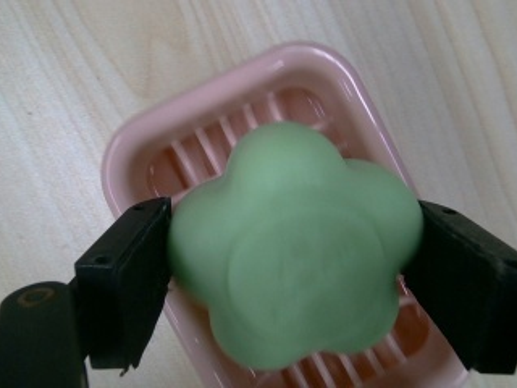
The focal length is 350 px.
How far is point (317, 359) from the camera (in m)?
0.13
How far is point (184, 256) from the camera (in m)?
0.07
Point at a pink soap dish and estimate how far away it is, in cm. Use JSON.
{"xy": [298, 84], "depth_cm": 10.8}
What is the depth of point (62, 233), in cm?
13.4
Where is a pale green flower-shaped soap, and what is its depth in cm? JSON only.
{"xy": [294, 238], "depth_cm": 6.5}
